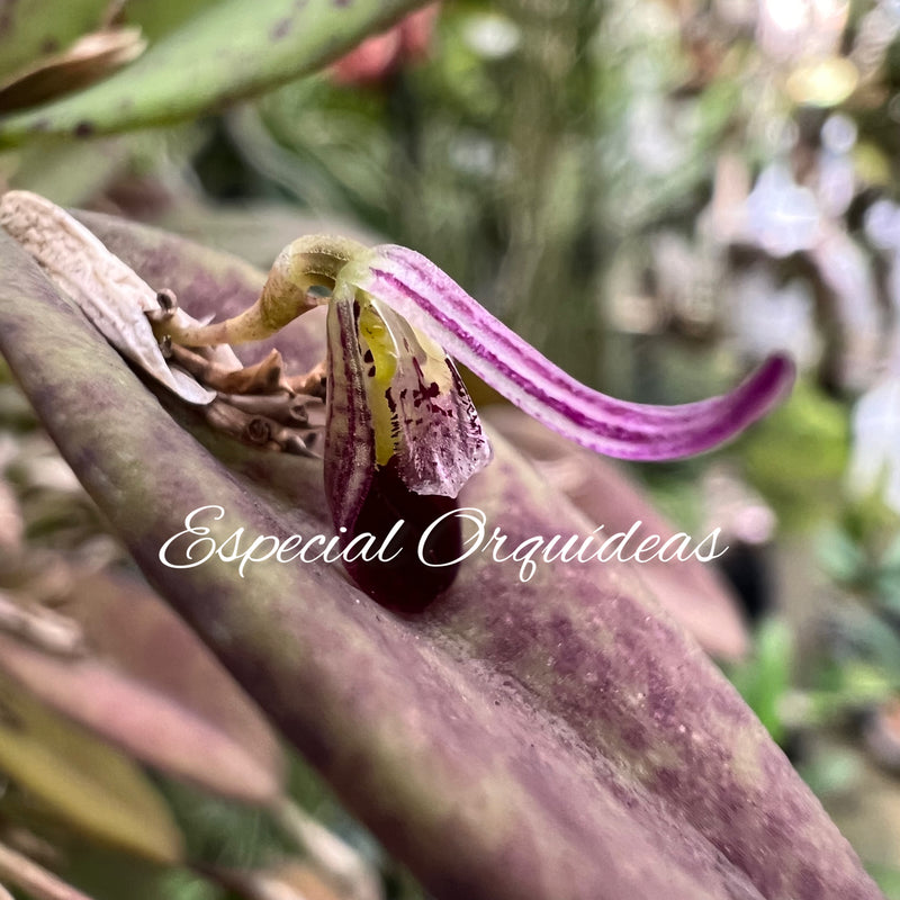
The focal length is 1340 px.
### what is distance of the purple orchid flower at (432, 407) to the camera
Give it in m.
0.044 meters

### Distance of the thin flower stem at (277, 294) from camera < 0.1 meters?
yes

